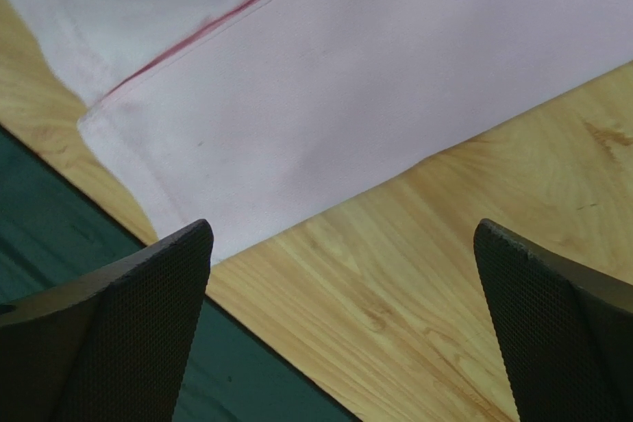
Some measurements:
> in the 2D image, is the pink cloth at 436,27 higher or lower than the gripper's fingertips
higher
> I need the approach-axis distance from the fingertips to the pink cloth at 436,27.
~0.081m
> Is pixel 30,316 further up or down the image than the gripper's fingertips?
down
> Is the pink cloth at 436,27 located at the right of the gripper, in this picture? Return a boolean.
true
